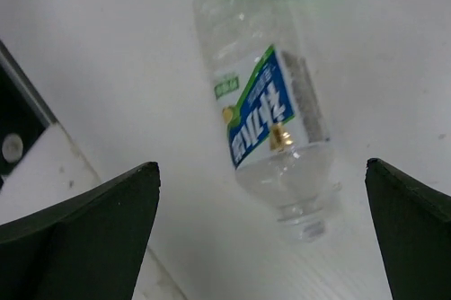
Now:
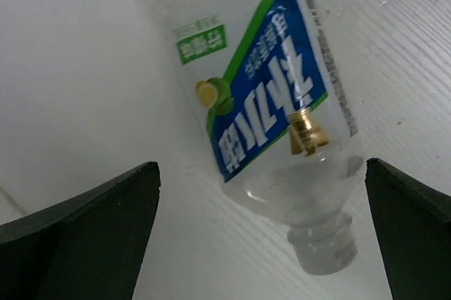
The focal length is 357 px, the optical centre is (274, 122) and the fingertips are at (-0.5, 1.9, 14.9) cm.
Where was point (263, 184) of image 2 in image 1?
[255, 170]
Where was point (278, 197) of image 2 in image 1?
[265, 180]
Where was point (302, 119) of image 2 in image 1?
[278, 129]
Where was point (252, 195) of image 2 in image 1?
[250, 179]
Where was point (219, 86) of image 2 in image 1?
[234, 110]
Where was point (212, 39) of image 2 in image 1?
[231, 84]
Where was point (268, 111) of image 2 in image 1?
[258, 124]
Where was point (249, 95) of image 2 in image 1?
[249, 115]
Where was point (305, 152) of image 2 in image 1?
[278, 148]
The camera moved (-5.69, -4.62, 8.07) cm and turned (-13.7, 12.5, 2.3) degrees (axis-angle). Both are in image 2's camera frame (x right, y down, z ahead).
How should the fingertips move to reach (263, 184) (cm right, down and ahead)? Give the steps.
In image 1: (255, 170)
Lens distortion: small
With the camera's turn undone = (255, 170) rotated by (13.7, -12.5, -2.3) degrees = (175, 86)
Parallax in y = 86 − 184 = -98 px
Pixels from centre = 86 − 122 = -36 px
Depth = (focal length × move down − pixels from centre × move ahead) / parallax = (357 × (-4.62) − (-36) × 8.07) / (-98) = (-1649.34 − (-290.52)) / (-98) = -1358.82 / (-98) = 13.9 cm
Right of the camera = (x − centre x) × depth / focal length = (263 − 274) × 13.9 / 357 = -0.4 cm
Down from the camera = (y − centre y) × depth / focal length = (184 − 122) × 13.9 / 357 = 2.4 cm
From the fingertips = (right, down, depth) − fingertips = (-0.4, 2.4, 13.9) − (-0.5, 1.9, 14.9) = (0.1, 0.5, -1.0) cm
Between the fingers? yes
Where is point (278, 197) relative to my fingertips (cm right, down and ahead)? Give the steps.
In image 1: (265, 180)
Lens distortion: small
With the camera's turn undone = (265, 180) rotated by (13.7, -12.5, -2.3) degrees = (186, 96)
Parallax in y = 96 − 197 = -101 px
Pixels from centre = 96 − 122 = -26 px
Depth = (focal length × move down − pixels from centre × move ahead) / parallax = (357 × (-4.62) − (-26) × 8.07) / (-101) = (-1649.34 − (-209.82)) / (-101) = -1439.52 / (-101) = 14.3 cm
Right of the camera = (x − centre x) × depth / focal length = (278 − 274) × 14.3 / 357 = 0.2 cm
Down from the camera = (y − centre y) × depth / focal length = (197 − 122) × 14.3 / 357 = 3.0 cm
From the fingertips = (right, down, depth) − fingertips = (0.2, 3.0, 14.3) − (-0.5, 1.9, 14.9) = (0.7, 1.1, -0.6) cm
Between the fingers? yes
